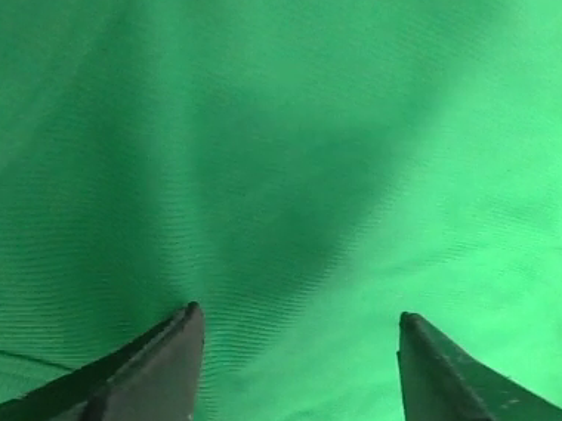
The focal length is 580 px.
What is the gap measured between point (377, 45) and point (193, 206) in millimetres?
63

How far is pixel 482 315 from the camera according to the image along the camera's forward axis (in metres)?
0.246

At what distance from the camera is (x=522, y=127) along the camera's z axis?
19.8 centimetres

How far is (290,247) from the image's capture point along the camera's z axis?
16.8 cm

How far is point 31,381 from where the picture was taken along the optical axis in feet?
0.481

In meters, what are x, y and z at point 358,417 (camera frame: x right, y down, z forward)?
(0.032, 0.086, 0.234)

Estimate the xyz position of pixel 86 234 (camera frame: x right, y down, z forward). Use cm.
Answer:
(-4.5, 0.6, 13.8)

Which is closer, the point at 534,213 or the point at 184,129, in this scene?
the point at 184,129

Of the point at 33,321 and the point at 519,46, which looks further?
the point at 519,46

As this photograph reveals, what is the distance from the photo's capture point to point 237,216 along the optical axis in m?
0.156

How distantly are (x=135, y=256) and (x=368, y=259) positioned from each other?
77 millimetres

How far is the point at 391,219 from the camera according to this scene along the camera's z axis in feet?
0.602

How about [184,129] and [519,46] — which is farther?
[519,46]

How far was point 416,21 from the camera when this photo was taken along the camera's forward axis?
0.154 m

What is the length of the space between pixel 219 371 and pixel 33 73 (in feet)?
0.330

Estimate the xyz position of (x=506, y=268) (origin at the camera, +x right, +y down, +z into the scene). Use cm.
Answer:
(9.5, 2.4, 23.6)

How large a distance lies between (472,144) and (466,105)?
1.6 centimetres

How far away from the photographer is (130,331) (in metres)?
0.154

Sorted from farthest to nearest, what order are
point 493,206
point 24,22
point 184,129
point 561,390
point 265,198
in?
point 561,390, point 493,206, point 265,198, point 184,129, point 24,22

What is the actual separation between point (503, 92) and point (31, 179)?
14.0 centimetres

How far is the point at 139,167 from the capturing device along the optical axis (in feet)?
0.444

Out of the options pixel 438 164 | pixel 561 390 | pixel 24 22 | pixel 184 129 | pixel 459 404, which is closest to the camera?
pixel 459 404
